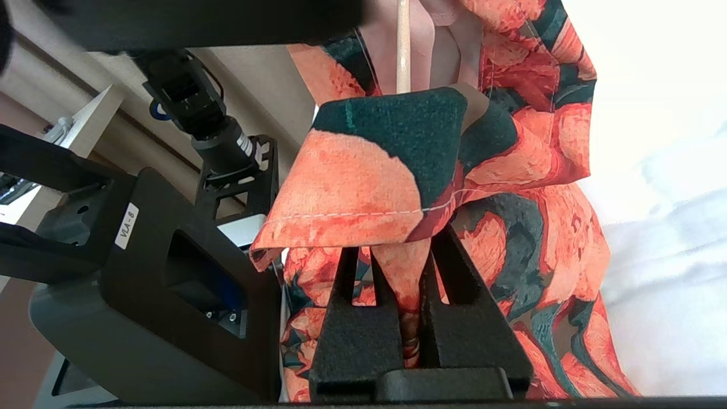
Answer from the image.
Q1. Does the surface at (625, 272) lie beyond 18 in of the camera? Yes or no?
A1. No.

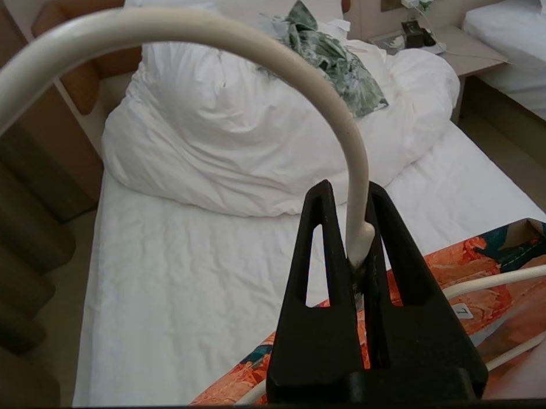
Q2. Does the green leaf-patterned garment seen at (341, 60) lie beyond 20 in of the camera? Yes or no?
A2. Yes.

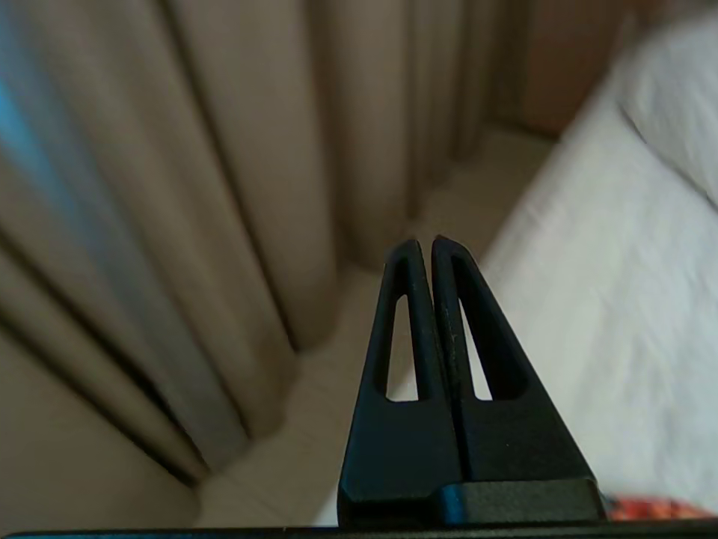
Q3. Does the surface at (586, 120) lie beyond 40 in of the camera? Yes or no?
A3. Yes.

